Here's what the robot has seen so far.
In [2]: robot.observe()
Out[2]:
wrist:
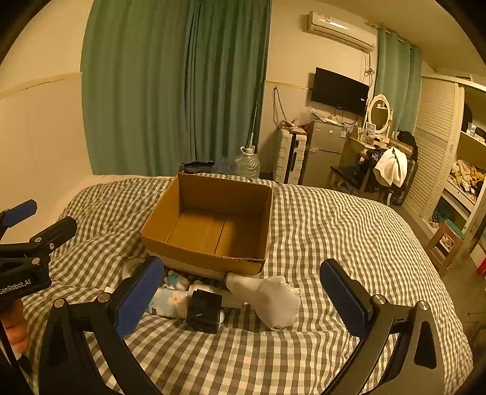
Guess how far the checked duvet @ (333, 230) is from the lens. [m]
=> Roughly 0.44m from the viewpoint.
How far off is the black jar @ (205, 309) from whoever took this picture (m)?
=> It's roughly 0.24m from the lens.
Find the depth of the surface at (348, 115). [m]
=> Somewhere near 1.87m.
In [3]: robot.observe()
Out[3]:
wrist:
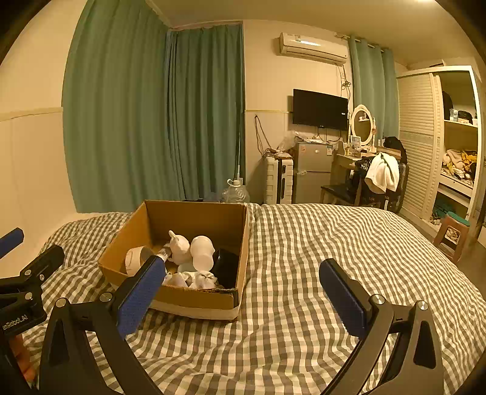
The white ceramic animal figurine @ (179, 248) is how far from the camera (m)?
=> The white ceramic animal figurine @ (179, 248) sits about 0.32m away.
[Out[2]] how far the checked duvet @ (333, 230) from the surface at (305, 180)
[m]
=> About 1.65m, straight-line.
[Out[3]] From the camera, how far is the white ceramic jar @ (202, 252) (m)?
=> That's 0.29m.
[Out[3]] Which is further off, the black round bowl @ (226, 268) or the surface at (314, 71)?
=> It's the surface at (314, 71).
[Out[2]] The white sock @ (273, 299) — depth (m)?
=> About 0.23m from the camera.
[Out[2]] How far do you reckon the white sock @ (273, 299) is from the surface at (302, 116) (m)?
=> Roughly 2.11m.
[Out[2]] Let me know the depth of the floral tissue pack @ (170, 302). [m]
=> Roughly 0.27m from the viewpoint.
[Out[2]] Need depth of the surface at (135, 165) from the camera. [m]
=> 1.26m or so.
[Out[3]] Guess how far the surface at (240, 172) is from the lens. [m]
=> 2.30m, roughly.
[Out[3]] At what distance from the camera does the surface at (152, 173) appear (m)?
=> Depth: 1.69m.
